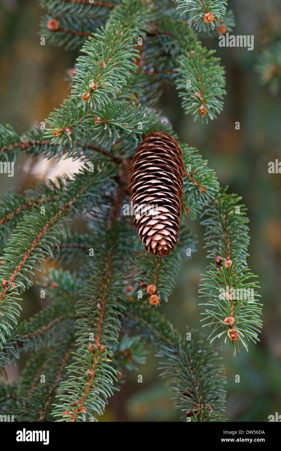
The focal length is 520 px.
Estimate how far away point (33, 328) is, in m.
0.50
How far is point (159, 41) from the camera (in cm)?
53.7
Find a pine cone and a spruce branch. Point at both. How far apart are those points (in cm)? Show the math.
Pine cone: pixel (157, 192), depth: about 42.3 cm
Spruce branch: pixel (102, 331), depth: about 44.7 cm
Difference in the image plane: about 12.7 cm
Depth difference = 44.7 - 42.3 = 2.4 cm
Distance = sqrt(difference in the image plane^2 + depth difference^2) = sqrt(12.7^2 + 2.4^2) = 12.9 cm
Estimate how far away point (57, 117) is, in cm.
43.1
